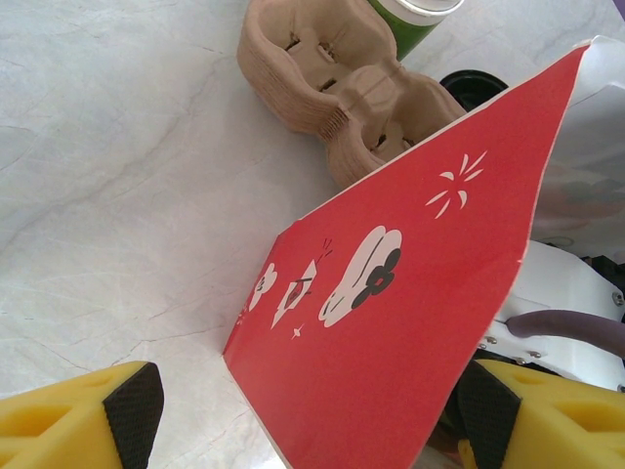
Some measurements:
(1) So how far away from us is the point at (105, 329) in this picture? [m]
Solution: It's roughly 0.28 meters from the lens.
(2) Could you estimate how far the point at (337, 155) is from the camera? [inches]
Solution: 12 inches or so.
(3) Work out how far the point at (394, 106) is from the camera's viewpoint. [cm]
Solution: It's 29 centimeters away.
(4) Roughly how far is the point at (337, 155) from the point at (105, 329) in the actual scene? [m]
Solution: About 0.21 meters apart.
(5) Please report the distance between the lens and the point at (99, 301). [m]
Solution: Its depth is about 0.28 meters.
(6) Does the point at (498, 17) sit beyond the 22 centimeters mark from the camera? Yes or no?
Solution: Yes
